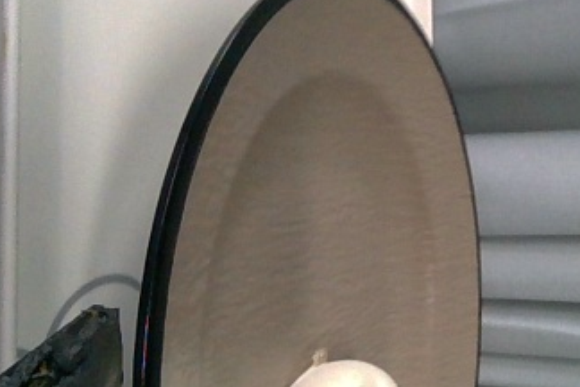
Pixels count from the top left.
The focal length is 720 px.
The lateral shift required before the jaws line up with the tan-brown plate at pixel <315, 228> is 0.6 inches to the left.
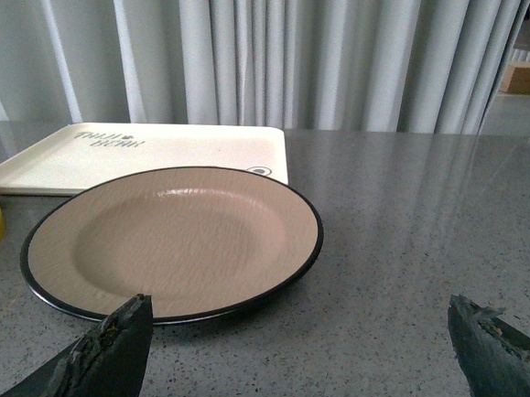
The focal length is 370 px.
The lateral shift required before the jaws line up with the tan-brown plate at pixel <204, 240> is 2.4 inches to the left.
